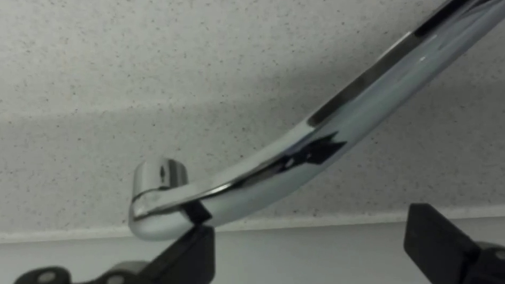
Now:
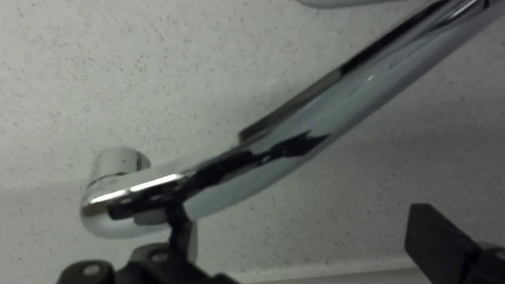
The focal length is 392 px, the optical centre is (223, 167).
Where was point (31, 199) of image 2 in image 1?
[3, 134]
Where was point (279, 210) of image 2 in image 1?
hidden
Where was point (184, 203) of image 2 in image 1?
moved
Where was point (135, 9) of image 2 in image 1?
out of view
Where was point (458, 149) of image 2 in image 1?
[452, 105]
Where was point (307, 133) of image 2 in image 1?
moved
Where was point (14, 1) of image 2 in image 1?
out of view
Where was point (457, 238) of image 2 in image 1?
on the gripper
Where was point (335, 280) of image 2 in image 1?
[320, 231]
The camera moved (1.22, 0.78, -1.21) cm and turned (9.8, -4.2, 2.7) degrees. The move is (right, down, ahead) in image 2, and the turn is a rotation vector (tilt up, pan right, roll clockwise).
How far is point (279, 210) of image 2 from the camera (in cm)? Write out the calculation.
Match in image 1: hidden, so can't triangulate
Estimated depth ≈ 27.0 cm
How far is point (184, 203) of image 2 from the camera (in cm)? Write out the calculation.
Match in image 1: it moved, so can't triangulate
Estimated depth ≈ 13.3 cm
